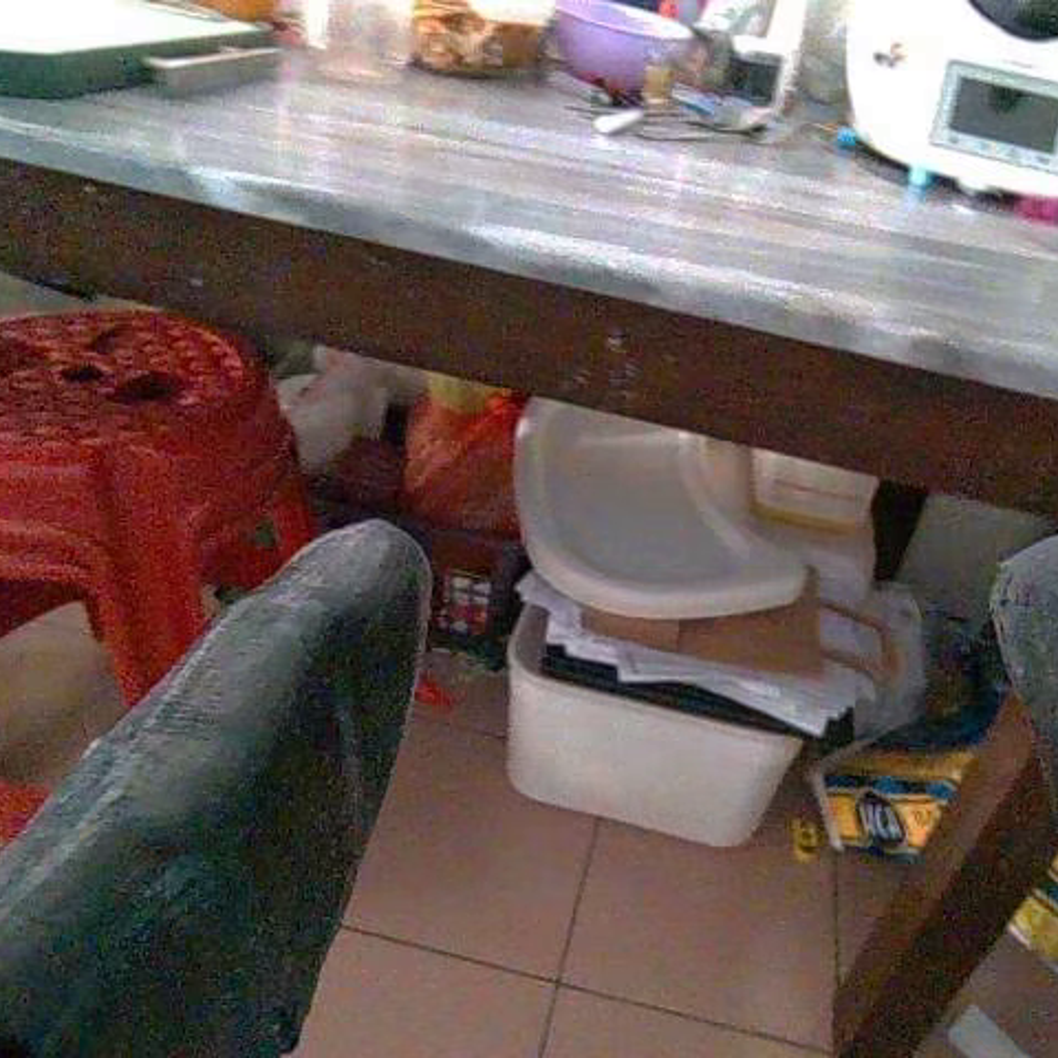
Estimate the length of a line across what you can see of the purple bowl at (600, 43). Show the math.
Actual size ≈ 11.0 cm
Edges: (556, 31), (671, 62)
Size in pixels = sqrt((671 - 556)^2 + (62 - 31)^2) = 119 px
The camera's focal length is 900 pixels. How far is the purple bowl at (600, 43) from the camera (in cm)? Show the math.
Distance = focal length * actual size / size in pixels = 900 * 11.0 / 119 = 83.2 cm
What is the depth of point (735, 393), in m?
0.479
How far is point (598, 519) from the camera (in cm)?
98.6
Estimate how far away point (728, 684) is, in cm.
86.9
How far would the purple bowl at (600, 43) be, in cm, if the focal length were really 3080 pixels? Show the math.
Distance = focal length * actual size / size in pixels = 3080 * 11.0 / 119 = 284.7 cm
